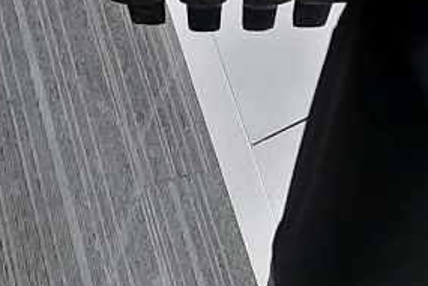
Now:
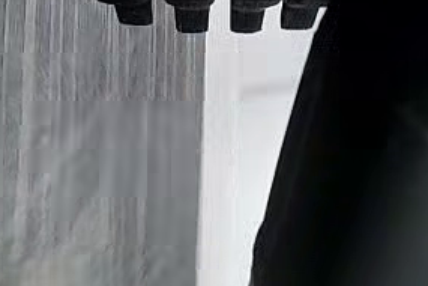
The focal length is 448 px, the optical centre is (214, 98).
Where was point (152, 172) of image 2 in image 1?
[192, 243]
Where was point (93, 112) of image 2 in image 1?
[124, 203]
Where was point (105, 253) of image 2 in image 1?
out of view
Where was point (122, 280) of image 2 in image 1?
out of view
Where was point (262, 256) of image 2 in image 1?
on the gripper
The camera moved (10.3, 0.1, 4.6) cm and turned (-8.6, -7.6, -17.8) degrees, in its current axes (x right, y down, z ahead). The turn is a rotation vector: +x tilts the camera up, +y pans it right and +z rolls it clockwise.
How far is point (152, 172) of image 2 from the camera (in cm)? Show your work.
Same point in image 1: (192, 243)
Lens distortion: small
Without the rotation = (192, 243) rotated by (8.6, 7.6, 17.8) degrees = (219, 168)
Shift in x = 219 - 152 = 67 px
Pixels from centre = 219 - 214 = 5 px
Depth = (focal length * move right - pixels from centre * move ahead) / shift = (448 * 10.3 - 5 * 4.6) / 67 = (4614.4 - 23) / 67 = 4591.4 / 67 = 68.5 cm
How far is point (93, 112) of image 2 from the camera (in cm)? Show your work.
Same point in image 1: (124, 203)
Lens distortion: small
Without the rotation = (124, 203) rotated by (8.6, 7.6, 17.8) degrees = (168, 111)
Shift in x = 168 - 93 = 75 px
Pixels from centre = 168 - 214 = -46 px
Depth = (focal length * move right - pixels from centre * move ahead) / shift = (448 * 10.3 - (-46) * 4.6) / 75 = (4614.4 - (-211.6)) / 75 = 4826 / 75 = 64.3 cm
